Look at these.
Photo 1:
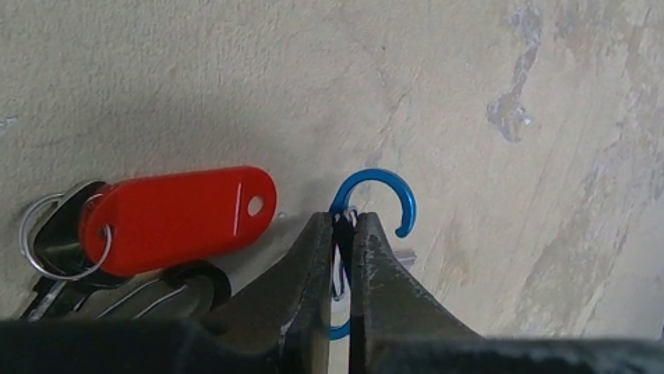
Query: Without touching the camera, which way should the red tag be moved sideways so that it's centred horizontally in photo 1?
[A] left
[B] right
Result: B
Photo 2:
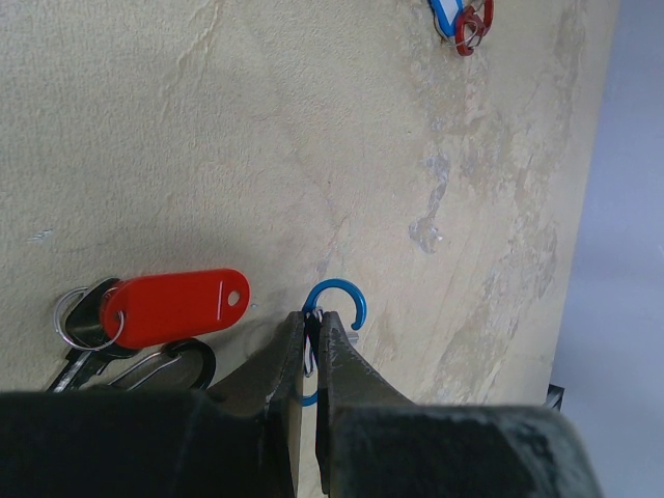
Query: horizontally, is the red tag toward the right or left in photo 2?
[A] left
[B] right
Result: A
